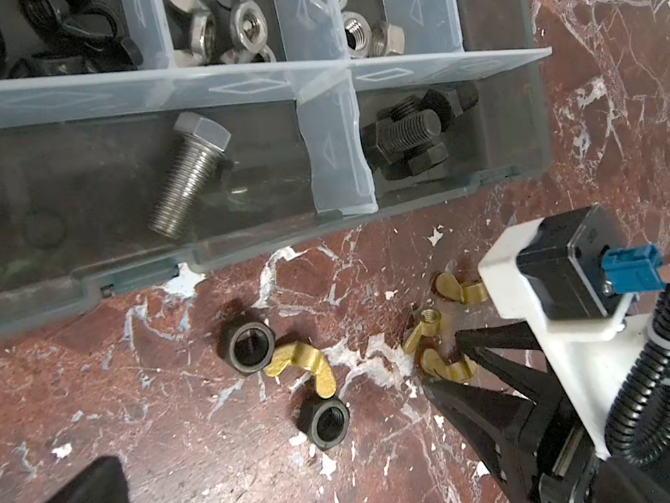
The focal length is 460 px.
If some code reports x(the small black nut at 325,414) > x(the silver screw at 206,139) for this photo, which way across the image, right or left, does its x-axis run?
right
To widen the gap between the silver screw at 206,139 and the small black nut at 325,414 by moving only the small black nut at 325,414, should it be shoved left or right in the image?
right
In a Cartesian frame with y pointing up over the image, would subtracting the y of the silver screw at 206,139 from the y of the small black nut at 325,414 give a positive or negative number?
negative
